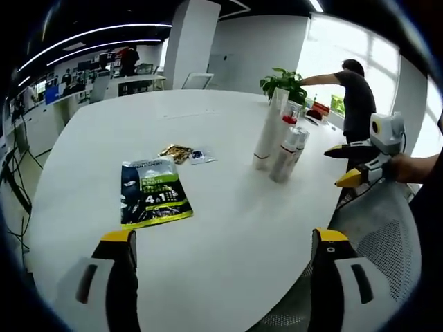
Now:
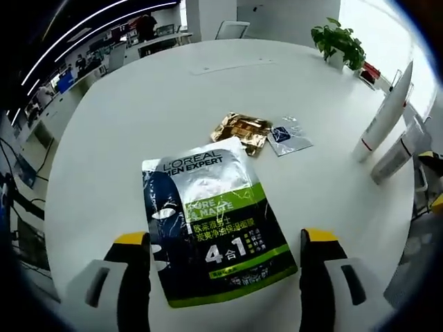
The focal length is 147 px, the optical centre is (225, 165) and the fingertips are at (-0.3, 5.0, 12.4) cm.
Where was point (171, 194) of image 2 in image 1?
[135, 175]
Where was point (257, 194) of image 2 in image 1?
[175, 178]
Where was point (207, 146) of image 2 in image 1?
[155, 158]
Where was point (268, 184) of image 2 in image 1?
[183, 176]
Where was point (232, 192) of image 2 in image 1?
[164, 175]
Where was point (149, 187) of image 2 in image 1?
[124, 172]
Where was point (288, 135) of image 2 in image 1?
[201, 155]
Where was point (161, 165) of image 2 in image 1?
[132, 164]
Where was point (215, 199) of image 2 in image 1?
[155, 178]
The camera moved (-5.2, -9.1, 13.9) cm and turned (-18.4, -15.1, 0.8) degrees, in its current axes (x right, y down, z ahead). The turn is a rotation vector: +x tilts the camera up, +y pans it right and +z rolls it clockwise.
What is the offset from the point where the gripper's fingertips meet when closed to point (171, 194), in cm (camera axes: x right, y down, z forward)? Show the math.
Same point in image 1: (135, 175)
Lens distortion: large, but it mostly cancels out here
With the camera's turn undone = (135, 175) rotated by (18.4, 15.1, -0.8) degrees = (180, 129)
Shift in y = 129 - 194 = -65 px
Pixels from centre = 129 - 165 = -36 px
Depth = (focal length * move down - pixels from centre * move ahead) / shift = (147 * (-9.1) - (-36) * 13.9) / (-65) = (-1337.7 - (-500.4)) / (-65) = -837.3 / (-65) = 12.9 cm
Right of the camera ≈ -5.0 cm
Down from the camera ≈ 2.7 cm
From the fingertips = (right, down, depth) - fingertips = (-5.0, 2.7, 12.9) - (-0.3, 5.0, 12.4) = (-4.7, -2.3, 0.5) cm
Between the fingers? no
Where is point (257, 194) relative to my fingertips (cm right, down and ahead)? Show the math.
Same point in image 1: (175, 178)
Lens distortion: small
With the camera's turn undone = (175, 178) rotated by (18.4, 15.1, -0.8) degrees = (215, 131)
Shift in y = 131 - 194 = -63 px
Pixels from centre = 131 - 165 = -34 px
Depth = (focal length * move down - pixels from centre * move ahead) / shift = (147 * (-9.1) - (-34) * 13.9) / (-63) = (-1337.7 - (-472.6)) / (-63) = -865.1 / (-63) = 13.7 cm
Right of the camera = (x - centre x) * depth / focal length = (257 - 225) * 13.7 / 147 = 3.0 cm
Down from the camera = (y - centre y) * depth / focal length = (194 - 165) * 13.7 / 147 = 2.7 cm
From the fingertips = (right, down, depth) - fingertips = (3.0, 2.7, 13.7) - (-0.3, 5.0, 12.4) = (3.3, -2.3, 1.3) cm
Between the fingers? no
